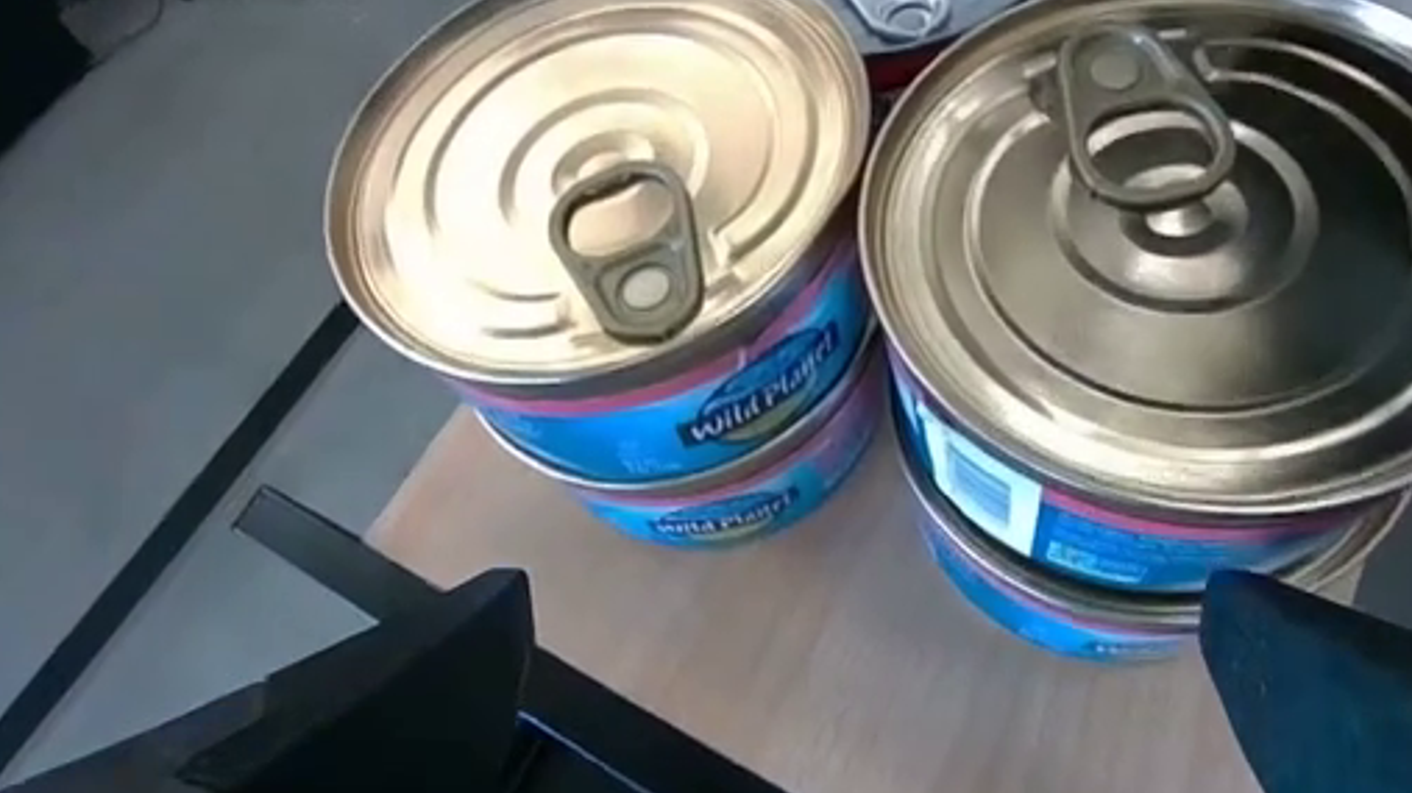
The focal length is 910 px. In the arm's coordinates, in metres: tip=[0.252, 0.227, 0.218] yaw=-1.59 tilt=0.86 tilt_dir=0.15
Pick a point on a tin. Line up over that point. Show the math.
Tin: pixel (1224, 296)
Where the gripper would land: (918, 723)
Error right in the picture ≈ 0.046 m
Error up in the picture ≈ 0.034 m
Picture right, in the arm's axes = (cos(yaw), sin(yaw)) = (cos(-1.59), sin(-1.59)) = (-0.019, -1.000)
Picture up, in the arm's axes = (-sin(yaw), cos(yaw)) = (1.000, -0.019)
Move = error right × picture right + error up × picture up = 0.046 × (-0.019, -1.000) + 0.034 × (1.000, -0.019) = (0.033, -0.047) m
New position = tip + move = (0.252, 0.227) + (0.033, -0.047) = (0.285, 0.180) m
Distance to move = √(0.033² + (-0.047)²) = 0.057 m
Lined up before the move (within 0.02 m)? 0.057 ≥ 0.02, so no
